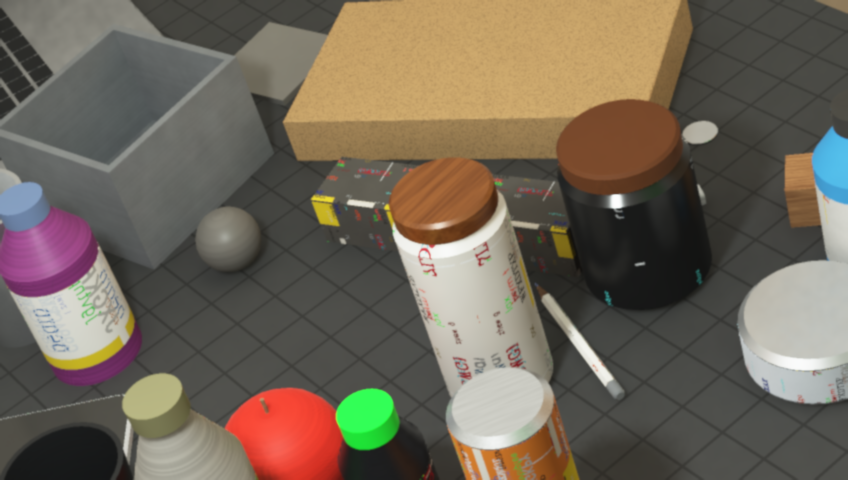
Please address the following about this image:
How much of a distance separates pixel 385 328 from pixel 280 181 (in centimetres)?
18.5

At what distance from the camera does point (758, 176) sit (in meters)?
1.18

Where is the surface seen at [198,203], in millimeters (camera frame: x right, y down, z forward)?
(-153, -25, 1284)

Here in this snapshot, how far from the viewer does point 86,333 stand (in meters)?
1.17

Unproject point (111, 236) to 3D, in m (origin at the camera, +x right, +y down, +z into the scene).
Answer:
(-0.211, -0.002, 1.274)

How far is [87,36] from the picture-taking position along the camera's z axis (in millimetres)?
1491

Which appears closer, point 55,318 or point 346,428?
point 346,428

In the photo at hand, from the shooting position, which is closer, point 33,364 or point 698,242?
point 698,242

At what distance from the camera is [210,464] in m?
0.91

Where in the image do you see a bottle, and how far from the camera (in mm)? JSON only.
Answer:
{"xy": [65, 289], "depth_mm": 1146}

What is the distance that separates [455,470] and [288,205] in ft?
0.95

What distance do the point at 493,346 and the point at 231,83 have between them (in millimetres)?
334

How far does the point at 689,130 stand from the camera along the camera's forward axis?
1230 mm

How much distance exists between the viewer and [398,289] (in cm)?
118.8

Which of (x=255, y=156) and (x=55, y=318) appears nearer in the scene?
(x=55, y=318)

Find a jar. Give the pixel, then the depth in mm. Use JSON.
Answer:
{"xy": [633, 204], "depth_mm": 1058}

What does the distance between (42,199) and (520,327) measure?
0.30 m

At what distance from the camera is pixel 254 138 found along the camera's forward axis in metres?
1.31

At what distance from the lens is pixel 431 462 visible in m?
0.99
